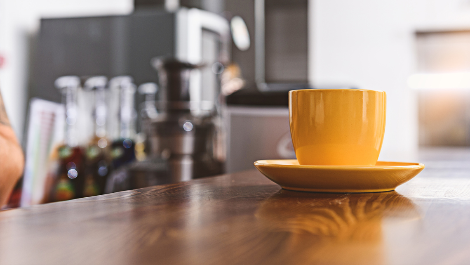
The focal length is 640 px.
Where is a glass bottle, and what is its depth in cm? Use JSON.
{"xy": [70, 146], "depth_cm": 139.2}
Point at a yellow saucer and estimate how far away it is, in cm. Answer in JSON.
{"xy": [339, 176], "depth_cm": 52.8}
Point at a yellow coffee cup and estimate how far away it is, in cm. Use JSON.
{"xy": [337, 126], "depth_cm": 55.5}
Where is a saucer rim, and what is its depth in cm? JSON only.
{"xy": [338, 167], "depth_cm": 52.6}
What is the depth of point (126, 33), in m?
1.583
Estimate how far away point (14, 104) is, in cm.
167.7
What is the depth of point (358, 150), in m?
0.558
